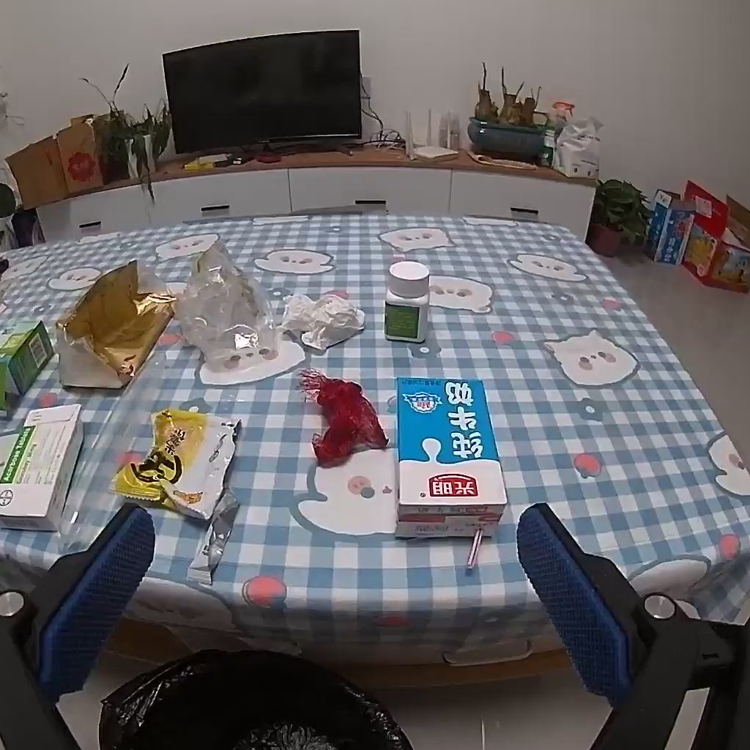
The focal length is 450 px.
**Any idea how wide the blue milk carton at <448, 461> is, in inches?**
2.5 in.

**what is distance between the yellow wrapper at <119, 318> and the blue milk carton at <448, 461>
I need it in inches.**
14.6 in.

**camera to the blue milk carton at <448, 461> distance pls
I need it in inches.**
10.7 in.

